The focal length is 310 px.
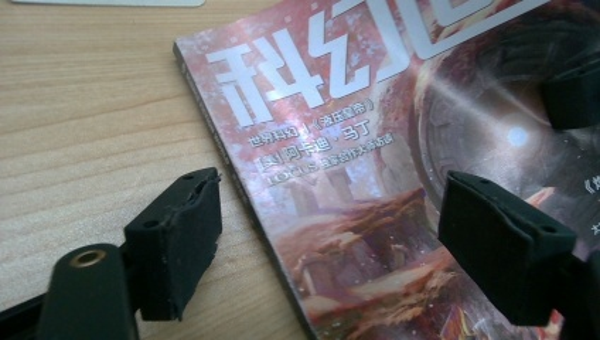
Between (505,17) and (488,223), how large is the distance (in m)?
0.104

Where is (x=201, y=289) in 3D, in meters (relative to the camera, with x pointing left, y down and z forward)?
(0.030, 0.036, 0.094)

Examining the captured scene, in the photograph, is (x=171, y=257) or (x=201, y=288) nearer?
(x=171, y=257)

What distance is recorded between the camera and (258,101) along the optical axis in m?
0.127

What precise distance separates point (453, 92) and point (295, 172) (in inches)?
3.20

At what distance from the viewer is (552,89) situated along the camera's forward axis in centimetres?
12.6

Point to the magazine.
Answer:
[395,213]

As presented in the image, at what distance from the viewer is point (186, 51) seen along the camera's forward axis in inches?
5.17

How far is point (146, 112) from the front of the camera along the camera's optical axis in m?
0.120

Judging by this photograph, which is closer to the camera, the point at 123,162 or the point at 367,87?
the point at 123,162

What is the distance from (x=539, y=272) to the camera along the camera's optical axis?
61mm

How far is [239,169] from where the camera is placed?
0.374ft

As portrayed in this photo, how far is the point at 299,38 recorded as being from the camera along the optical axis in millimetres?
139

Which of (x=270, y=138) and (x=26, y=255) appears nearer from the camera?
(x=26, y=255)

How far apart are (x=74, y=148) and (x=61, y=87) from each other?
29 mm

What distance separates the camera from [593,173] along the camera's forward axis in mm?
129

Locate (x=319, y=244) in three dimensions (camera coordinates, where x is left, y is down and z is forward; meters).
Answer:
(-0.007, 0.026, 0.108)

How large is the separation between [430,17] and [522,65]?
0.044 m
